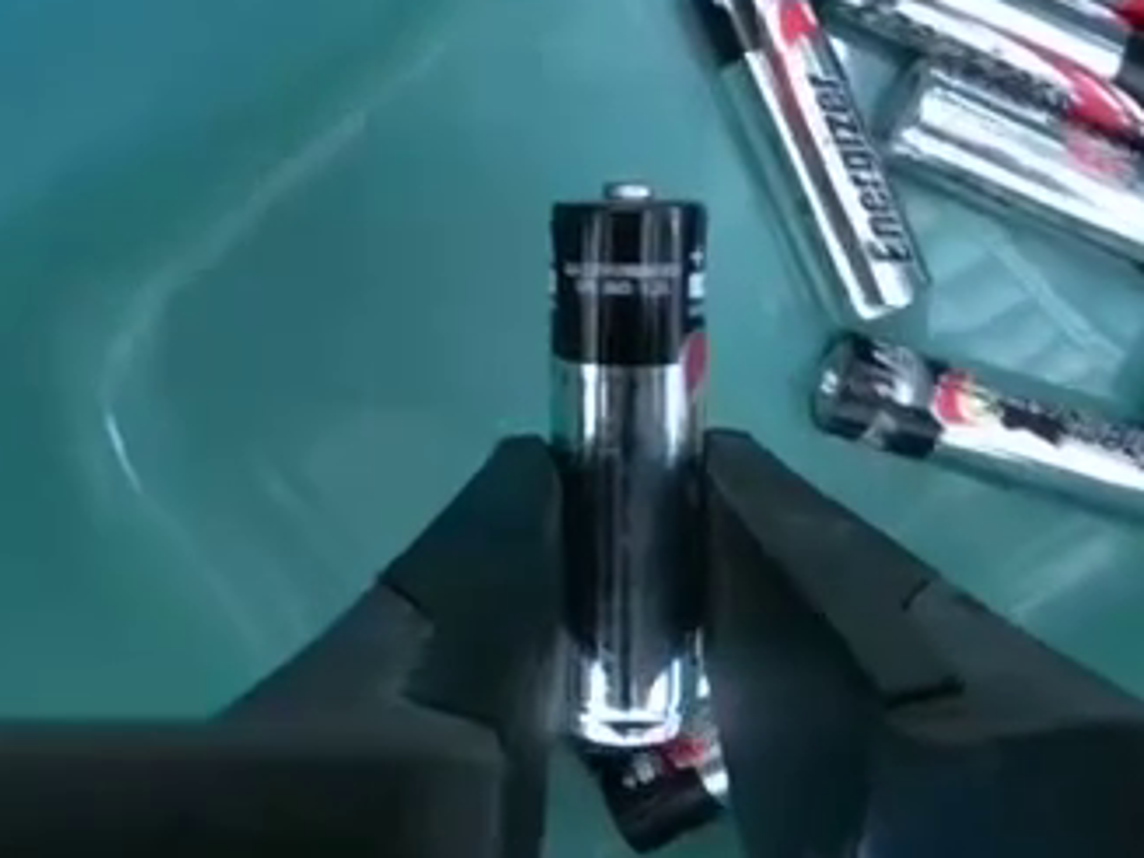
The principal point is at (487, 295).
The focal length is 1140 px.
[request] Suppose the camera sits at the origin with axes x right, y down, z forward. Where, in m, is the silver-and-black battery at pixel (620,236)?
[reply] (0.010, -0.005, 0.093)
